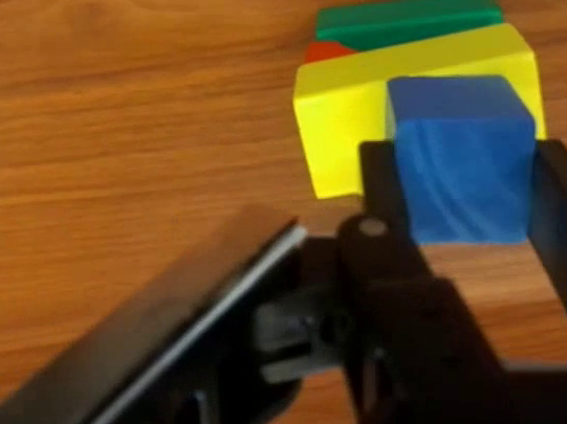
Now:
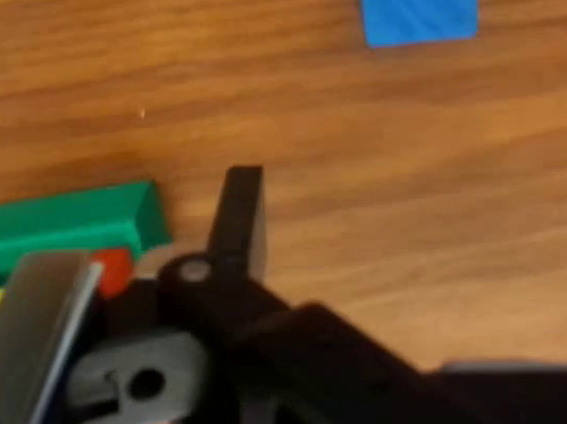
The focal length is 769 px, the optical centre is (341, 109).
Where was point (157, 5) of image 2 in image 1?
out of view
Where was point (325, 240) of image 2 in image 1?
out of view
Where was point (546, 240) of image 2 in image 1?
out of view
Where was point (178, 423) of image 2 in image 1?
on the gripper
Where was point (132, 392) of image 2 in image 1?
on the gripper
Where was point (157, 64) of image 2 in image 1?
out of view
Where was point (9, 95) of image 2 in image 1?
out of view
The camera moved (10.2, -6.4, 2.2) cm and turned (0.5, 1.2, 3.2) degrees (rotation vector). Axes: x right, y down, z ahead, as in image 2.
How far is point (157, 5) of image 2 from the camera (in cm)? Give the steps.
In image 1: out of view, so can't triangulate
Estimated depth ≈ 22.4 cm
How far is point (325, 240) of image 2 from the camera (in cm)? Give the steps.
In image 1: out of view, so can't triangulate
Estimated depth ≈ 25.5 cm
